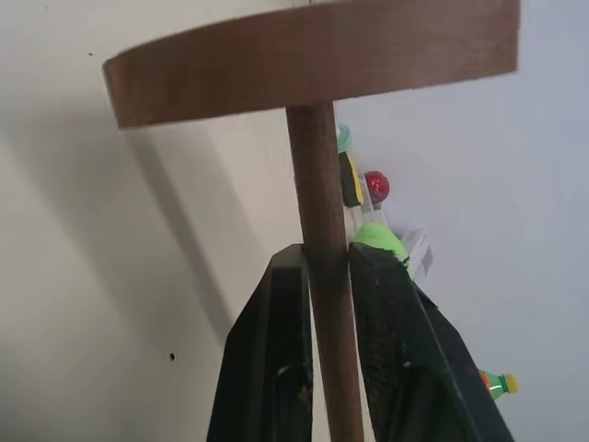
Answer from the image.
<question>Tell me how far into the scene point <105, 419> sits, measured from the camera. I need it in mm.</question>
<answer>93mm</answer>
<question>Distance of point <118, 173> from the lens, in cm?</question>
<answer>12.2cm</answer>
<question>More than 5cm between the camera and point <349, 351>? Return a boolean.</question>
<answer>true</answer>
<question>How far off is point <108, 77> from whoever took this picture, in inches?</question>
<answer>3.0in</answer>
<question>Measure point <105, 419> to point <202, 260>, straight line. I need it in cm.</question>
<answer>7.1cm</answer>
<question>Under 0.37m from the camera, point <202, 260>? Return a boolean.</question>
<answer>true</answer>
